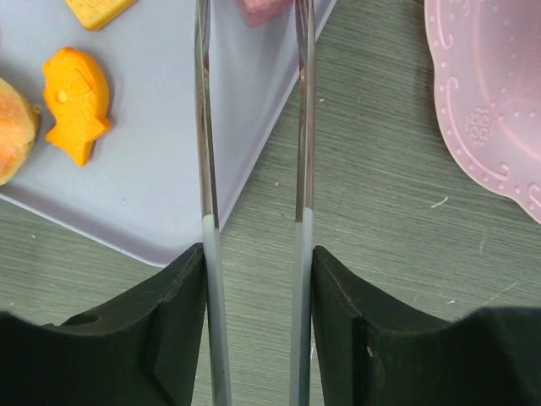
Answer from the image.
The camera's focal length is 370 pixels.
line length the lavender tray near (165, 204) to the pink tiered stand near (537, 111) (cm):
24
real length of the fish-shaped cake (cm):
7
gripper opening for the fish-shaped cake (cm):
3
